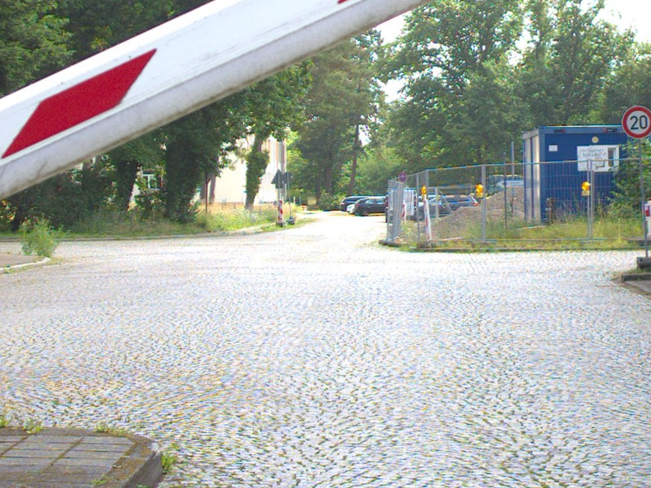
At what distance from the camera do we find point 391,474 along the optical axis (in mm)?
12210

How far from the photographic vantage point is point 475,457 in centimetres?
1321

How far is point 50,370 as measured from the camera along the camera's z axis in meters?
18.6

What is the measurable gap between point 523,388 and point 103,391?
3445mm

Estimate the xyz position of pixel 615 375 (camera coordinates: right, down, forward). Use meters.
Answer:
(2.49, 1.13, 19.00)

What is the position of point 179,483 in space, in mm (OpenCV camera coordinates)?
(-751, 1228, 11467)

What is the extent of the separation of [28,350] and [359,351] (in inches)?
124

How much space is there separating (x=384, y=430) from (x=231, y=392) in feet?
9.31

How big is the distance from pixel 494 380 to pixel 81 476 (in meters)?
8.21

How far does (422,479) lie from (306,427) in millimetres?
2387

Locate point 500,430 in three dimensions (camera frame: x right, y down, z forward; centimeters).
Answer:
(115, 122, 1455)

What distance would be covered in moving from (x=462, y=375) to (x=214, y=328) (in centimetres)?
592

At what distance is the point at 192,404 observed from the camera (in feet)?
52.0

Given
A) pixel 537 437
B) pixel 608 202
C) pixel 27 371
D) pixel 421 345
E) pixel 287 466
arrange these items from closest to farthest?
pixel 287 466
pixel 537 437
pixel 27 371
pixel 421 345
pixel 608 202

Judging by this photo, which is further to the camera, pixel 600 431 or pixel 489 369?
pixel 489 369

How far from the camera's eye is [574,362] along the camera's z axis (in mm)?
20429

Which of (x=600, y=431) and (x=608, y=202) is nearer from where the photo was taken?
(x=600, y=431)

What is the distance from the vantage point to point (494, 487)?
38.6ft

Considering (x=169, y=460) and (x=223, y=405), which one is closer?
(x=169, y=460)

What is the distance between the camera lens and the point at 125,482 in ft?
34.5

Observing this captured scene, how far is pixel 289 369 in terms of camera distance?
18882 mm

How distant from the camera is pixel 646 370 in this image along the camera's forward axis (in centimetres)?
1980

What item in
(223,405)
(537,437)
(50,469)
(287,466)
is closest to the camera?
(50,469)
